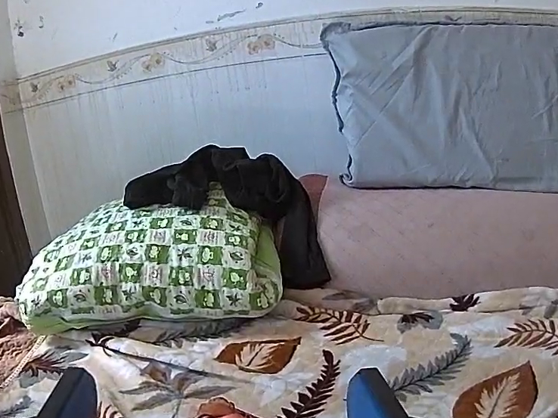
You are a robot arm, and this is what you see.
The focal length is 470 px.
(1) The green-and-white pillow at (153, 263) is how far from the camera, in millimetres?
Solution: 837 millimetres.
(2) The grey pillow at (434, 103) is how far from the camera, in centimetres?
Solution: 86.9 centimetres.
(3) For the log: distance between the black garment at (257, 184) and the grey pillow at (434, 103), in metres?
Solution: 0.419 metres.
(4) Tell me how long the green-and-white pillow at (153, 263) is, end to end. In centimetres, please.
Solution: 51.0 centimetres.
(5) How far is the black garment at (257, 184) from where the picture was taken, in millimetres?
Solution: 939 millimetres.
